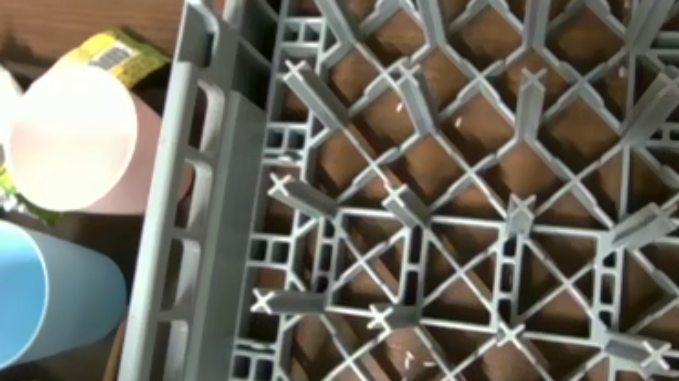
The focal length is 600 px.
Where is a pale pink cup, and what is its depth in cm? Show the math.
Position in the image: (84, 132)
Edge pixels: (71, 209), (96, 68)
Span in pixels = √((96 − 71)² + (209 − 68)²) = 143 px
Real span ≈ 7.5 cm
Depth = focal length × real span / span in pixels = 600 × 7.5 / 143 = 31.5 cm
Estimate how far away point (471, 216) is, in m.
0.325
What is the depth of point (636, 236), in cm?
26.4
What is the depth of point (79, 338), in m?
0.328
